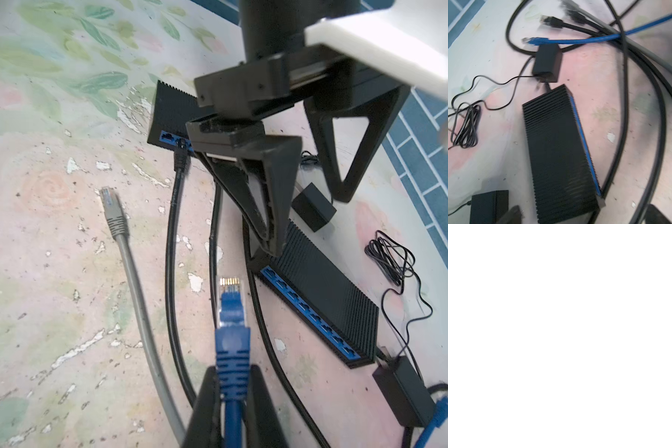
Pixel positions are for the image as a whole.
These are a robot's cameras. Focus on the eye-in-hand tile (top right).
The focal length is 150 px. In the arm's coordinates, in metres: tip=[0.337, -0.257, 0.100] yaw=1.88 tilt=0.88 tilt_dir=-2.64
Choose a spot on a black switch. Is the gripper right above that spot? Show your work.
Black switch: at (557, 152)
Spot straight below the gripper: (594, 204)
Gap right in the image ~ -0.039 m
Gap up in the image ~ 0.048 m
Image right, in the arm's axes = (cos(yaw), sin(yaw)) = (cos(1.88), sin(1.88)) = (-0.304, 0.953)
Image up, in the arm's axes = (-sin(yaw), cos(yaw)) = (-0.953, -0.304)
Move = gap right * image right + gap up * image up = -0.039 * (-0.304, 0.953) + 0.048 * (-0.953, -0.304) = (-0.034, -0.052) m
New position = tip + move = (0.337, -0.257) + (-0.034, -0.052) = (0.303, -0.309) m
Distance to move = sqrt((-0.034)**2 + (-0.052)**2) = 0.062 m
Lined up (within 0.02 m)? 0.062 >= 0.02, so no
